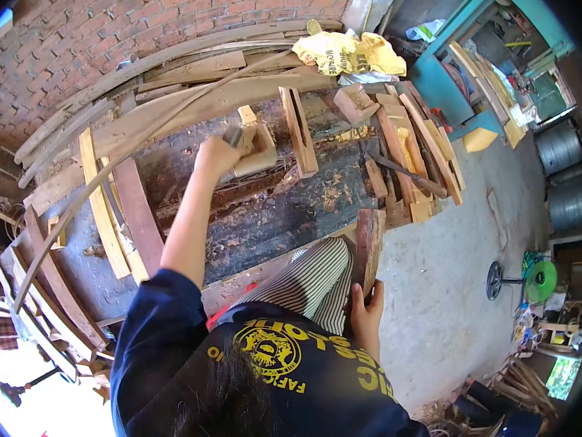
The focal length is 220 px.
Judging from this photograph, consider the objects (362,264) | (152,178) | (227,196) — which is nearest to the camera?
(362,264)

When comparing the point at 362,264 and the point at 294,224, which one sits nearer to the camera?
the point at 362,264

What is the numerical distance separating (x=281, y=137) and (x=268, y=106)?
10.2 cm

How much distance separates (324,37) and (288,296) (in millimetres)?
1196

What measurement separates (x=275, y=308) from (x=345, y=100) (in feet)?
1.845

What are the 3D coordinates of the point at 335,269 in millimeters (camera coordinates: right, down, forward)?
(132, 149, 645)

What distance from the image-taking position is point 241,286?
3.652 ft

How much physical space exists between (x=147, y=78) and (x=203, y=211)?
45.08 inches

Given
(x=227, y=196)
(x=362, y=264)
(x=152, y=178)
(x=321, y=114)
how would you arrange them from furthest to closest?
(x=227, y=196), (x=321, y=114), (x=152, y=178), (x=362, y=264)

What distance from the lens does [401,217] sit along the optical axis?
81.5cm

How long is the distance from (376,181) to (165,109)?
2.726 feet

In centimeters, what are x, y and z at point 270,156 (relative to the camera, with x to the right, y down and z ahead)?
(-4.3, -13.4, 47.1)

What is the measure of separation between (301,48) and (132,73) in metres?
0.928

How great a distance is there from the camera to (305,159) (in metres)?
0.497

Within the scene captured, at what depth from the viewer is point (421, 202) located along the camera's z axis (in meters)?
0.540

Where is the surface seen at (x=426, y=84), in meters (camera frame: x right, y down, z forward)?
(1.095, -1.053, 1.290)

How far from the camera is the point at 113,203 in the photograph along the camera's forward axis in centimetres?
43.2

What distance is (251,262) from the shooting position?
491 mm

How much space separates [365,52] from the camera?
1051 millimetres

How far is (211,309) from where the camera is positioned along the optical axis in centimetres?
105.0

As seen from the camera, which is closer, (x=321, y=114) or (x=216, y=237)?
(x=216, y=237)

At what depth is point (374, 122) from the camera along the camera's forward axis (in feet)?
2.045
